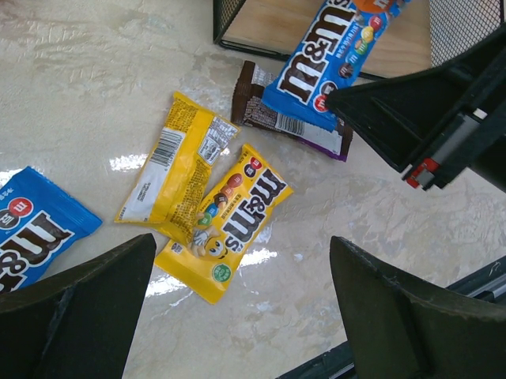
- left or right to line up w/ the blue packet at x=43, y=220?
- left
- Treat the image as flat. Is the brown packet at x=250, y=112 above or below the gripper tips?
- above
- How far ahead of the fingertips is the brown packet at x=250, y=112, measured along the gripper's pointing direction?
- 166 mm
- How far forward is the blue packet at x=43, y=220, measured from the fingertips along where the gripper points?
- 48 mm
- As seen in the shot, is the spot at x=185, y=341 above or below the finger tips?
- below
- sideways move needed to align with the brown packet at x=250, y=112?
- right 2 mm
